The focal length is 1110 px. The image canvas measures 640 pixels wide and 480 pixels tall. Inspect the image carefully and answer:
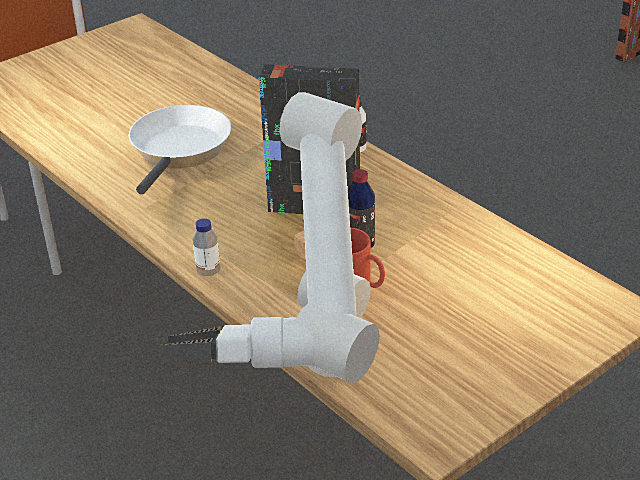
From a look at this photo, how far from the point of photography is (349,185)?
2.32 meters

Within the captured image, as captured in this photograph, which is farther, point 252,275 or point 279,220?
point 279,220

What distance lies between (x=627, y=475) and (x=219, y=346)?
1.56 metres

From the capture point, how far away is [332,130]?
65.07 inches

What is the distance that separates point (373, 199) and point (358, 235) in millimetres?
106

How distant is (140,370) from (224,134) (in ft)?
2.59

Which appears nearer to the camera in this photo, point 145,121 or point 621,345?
point 621,345

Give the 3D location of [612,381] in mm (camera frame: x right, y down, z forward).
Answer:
(780, 377, 2962)

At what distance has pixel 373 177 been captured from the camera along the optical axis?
249.5 centimetres

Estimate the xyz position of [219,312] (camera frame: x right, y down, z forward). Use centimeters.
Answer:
(-19.4, 14.0, 215.1)

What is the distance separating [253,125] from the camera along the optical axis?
2698 millimetres

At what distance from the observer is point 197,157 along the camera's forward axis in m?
2.53

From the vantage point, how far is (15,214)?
3.69m

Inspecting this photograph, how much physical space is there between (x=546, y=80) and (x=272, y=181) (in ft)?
7.41

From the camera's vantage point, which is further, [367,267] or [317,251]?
[367,267]

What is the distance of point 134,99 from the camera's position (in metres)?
2.82

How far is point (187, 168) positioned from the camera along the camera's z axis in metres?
2.55
